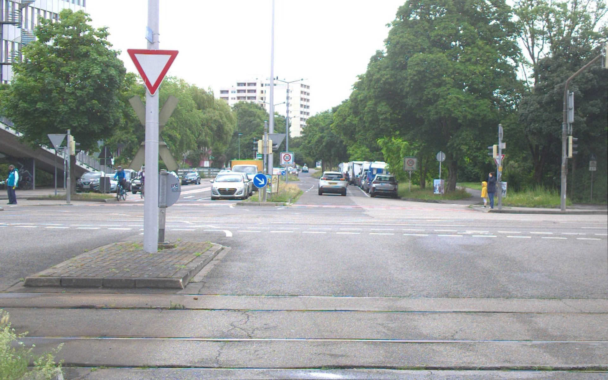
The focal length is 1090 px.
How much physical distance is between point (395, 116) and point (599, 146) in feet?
41.1

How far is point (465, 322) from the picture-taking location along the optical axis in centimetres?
1107

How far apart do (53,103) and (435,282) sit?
126ft

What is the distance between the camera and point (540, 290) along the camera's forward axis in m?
13.9

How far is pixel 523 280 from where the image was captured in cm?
1494

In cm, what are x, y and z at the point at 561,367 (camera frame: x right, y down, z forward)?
(207, 144, 864)

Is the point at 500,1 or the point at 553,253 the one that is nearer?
the point at 553,253

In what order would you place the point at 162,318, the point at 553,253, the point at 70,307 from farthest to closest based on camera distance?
the point at 553,253 → the point at 70,307 → the point at 162,318

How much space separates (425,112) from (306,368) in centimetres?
6241

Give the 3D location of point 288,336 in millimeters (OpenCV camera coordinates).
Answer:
(-128, 1381, 10017)

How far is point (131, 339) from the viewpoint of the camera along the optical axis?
977 cm

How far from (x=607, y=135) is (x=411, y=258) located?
45.5 meters

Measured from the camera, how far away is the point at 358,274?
15250mm

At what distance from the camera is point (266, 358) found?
8.79 m

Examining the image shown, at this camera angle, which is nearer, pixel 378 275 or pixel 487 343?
pixel 487 343

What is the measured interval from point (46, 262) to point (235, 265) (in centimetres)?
286

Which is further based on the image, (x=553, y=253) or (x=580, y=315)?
(x=553, y=253)

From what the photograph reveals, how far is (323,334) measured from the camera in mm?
10170

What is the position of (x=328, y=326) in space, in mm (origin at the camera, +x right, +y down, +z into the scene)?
(259, 1369, 10645)

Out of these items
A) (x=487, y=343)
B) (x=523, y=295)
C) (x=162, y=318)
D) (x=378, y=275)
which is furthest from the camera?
(x=378, y=275)

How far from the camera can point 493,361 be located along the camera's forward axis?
8.84 metres

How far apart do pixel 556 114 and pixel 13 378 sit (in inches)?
2219

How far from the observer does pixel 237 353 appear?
9119 mm
